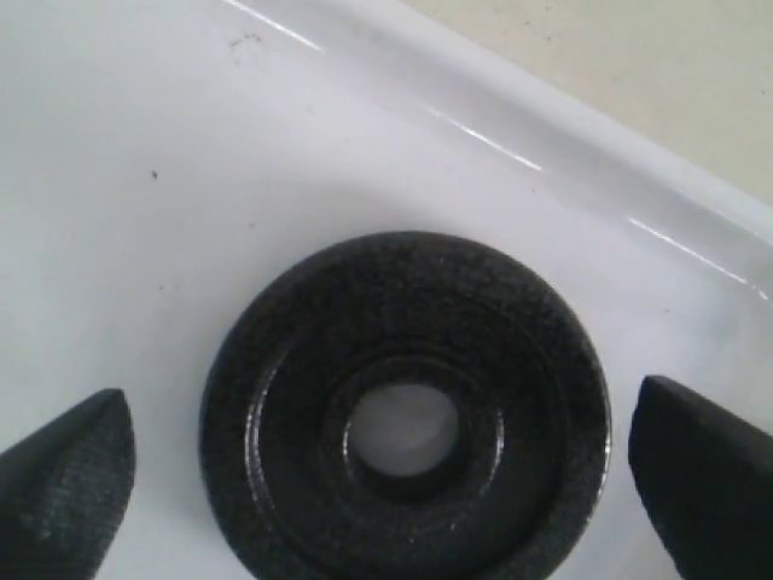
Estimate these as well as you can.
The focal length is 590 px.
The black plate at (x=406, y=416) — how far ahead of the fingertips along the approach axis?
Estimated 2.3 cm.
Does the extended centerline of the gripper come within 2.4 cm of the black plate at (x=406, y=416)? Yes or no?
yes
